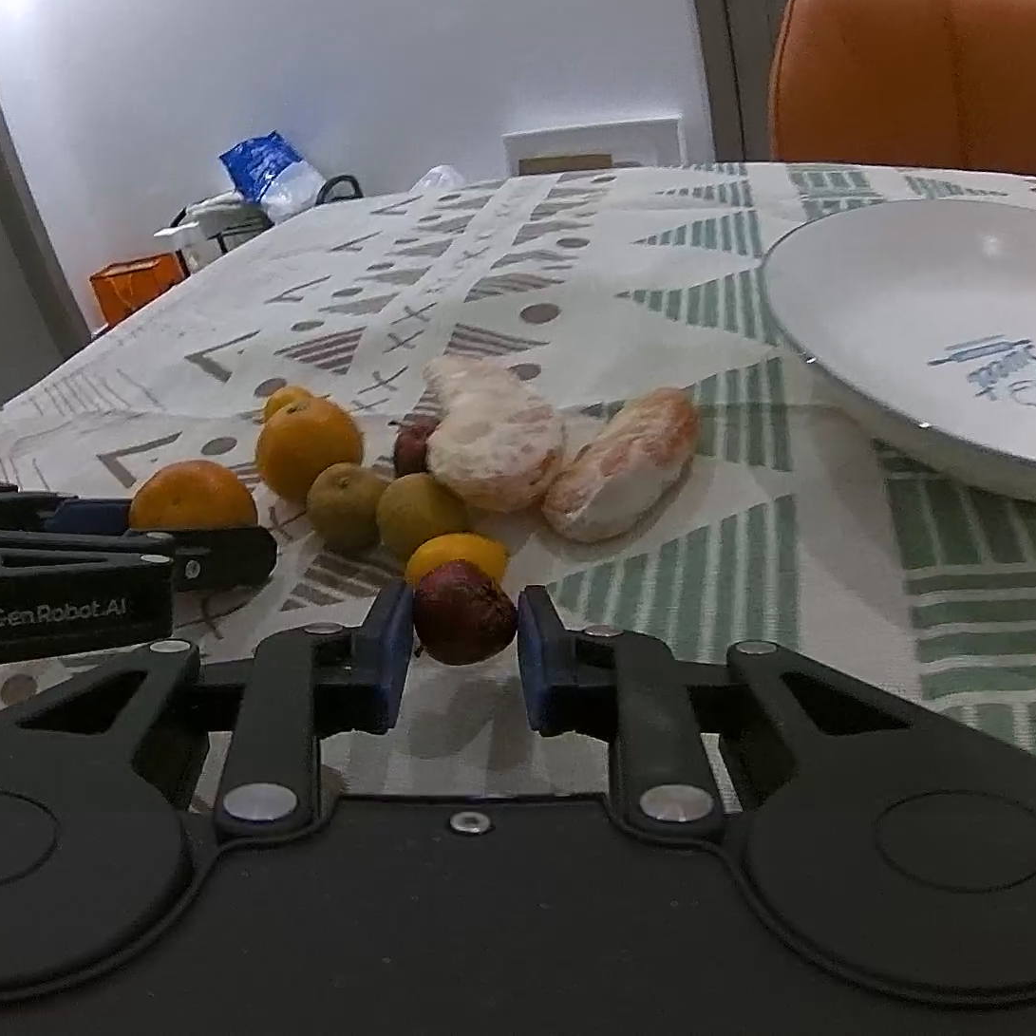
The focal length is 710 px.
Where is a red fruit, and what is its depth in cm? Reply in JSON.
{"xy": [462, 617], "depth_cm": 12.7}
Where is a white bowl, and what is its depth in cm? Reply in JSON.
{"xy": [1027, 352], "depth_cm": 21.5}
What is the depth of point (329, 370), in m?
0.337
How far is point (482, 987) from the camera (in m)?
0.037
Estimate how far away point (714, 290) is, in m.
0.313
